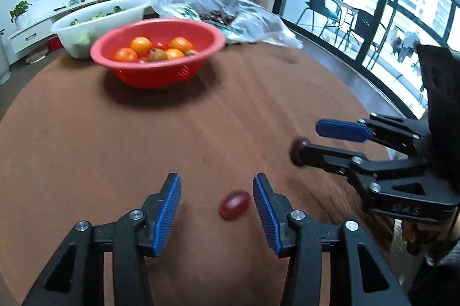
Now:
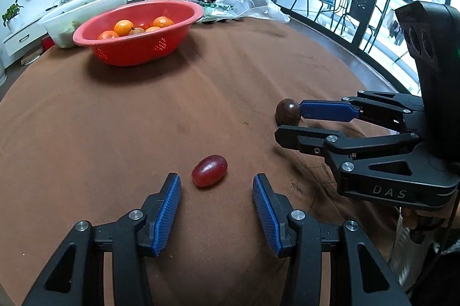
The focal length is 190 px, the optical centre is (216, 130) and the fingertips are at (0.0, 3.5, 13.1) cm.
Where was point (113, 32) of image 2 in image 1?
[131, 50]
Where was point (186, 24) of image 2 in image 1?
[209, 54]
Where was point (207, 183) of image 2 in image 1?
[231, 215]
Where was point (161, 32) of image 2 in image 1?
[186, 61]
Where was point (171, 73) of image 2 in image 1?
[191, 99]
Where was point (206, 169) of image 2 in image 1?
[230, 201]
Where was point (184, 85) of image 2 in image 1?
[205, 114]
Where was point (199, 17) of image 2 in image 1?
[220, 44]
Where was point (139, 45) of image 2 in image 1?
[162, 72]
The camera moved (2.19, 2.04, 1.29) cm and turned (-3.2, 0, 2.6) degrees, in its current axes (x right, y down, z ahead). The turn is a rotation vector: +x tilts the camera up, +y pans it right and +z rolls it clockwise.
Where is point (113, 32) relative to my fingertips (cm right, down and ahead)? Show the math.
In image 1: (131, 50)
Lens distortion: too large to triangulate
Depth ≈ 23.5 cm
Right of the camera ≈ -16.1 cm
Down from the camera ≈ -15.3 cm
From the fingertips = (right, down, depth) - fingertips = (-16.1, -15.3, 23.5) - (0.0, 3.5, 13.1) = (-16.1, -18.8, 10.4) cm
If I closed now, would that point be between the fingertips? no
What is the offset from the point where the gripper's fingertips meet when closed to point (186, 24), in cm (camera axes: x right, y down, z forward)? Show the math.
In image 1: (209, 54)
Lens distortion: too large to triangulate
Depth ≈ 19.0 cm
Right of the camera ≈ -3.4 cm
Down from the camera ≈ -12.1 cm
From the fingertips = (right, down, depth) - fingertips = (-3.4, -12.1, 19.0) - (0.0, 3.5, 13.1) = (-3.4, -15.6, 5.9) cm
If I closed now, would that point be between the fingertips? no
